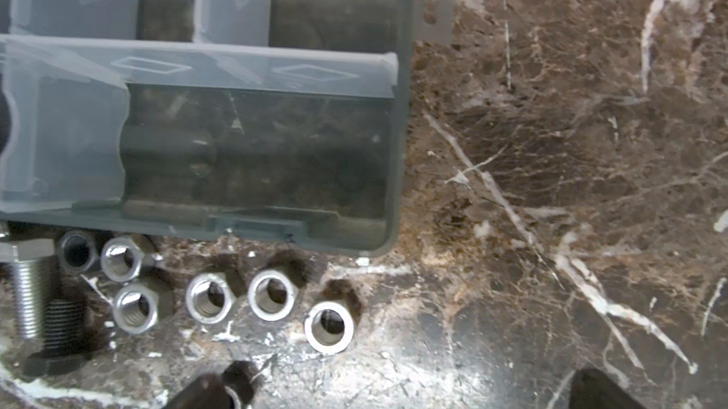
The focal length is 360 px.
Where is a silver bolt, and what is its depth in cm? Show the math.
Pixel: (28, 257)
Edges: (20, 241), (34, 338)
Span in the image = sqrt((34 - 20)**2 + (338 - 241)**2) = 98 px
Physical span ~ 4.8 cm
Depth = focal length * physical span / span in the image = 360 * 4.8 / 98 = 17.6 cm
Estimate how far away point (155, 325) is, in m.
0.191
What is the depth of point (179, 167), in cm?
18.9
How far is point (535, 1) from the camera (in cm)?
17.8
